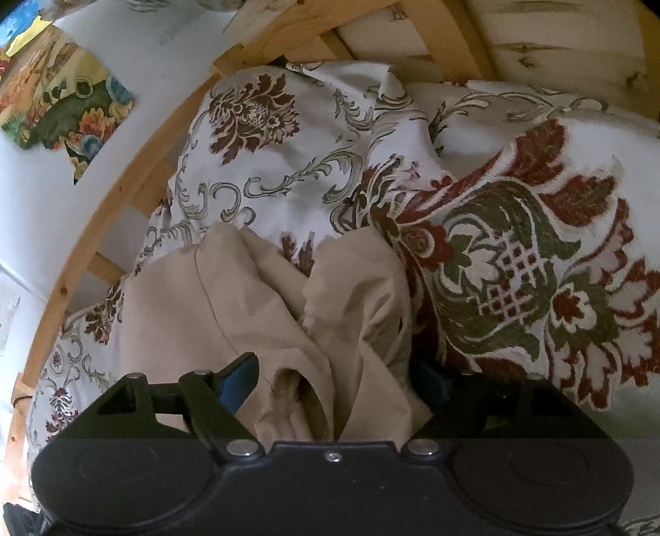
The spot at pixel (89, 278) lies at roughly 21.8 inches from the camera.
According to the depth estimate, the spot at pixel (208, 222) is 15.4 inches from the camera.
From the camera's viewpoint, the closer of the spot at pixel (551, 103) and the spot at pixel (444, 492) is the spot at pixel (444, 492).
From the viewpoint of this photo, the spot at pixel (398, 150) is 6.4 inches away.
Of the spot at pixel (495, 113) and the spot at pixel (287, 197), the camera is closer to the spot at pixel (495, 113).
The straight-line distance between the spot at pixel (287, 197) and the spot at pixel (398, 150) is 6.9 inches.
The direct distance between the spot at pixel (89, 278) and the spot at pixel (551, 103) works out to 33.0 inches.
